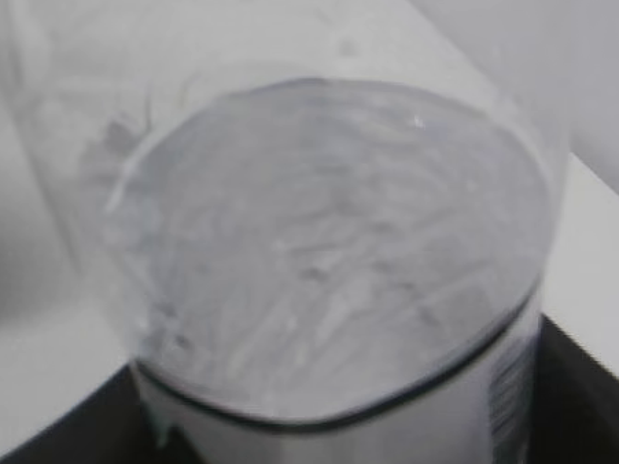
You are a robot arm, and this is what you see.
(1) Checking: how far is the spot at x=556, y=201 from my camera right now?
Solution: 14.5 in
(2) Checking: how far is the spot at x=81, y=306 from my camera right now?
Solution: 9.2 in
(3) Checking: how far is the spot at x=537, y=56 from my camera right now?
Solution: 16.6 in
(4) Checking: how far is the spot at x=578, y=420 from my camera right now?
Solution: 3.2 in
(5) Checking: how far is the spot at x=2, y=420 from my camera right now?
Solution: 7.9 in
